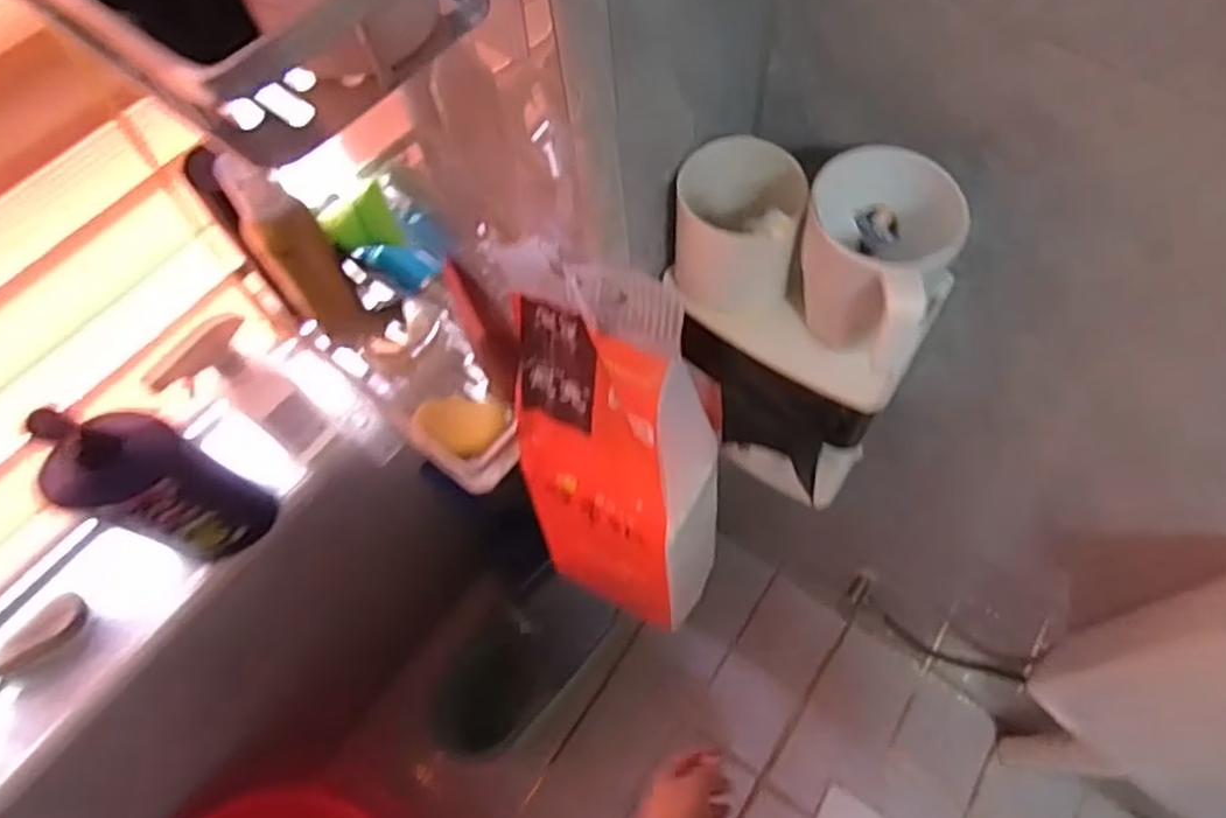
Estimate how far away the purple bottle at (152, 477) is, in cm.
67.7
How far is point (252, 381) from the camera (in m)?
0.69
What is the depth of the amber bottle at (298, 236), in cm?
59.5
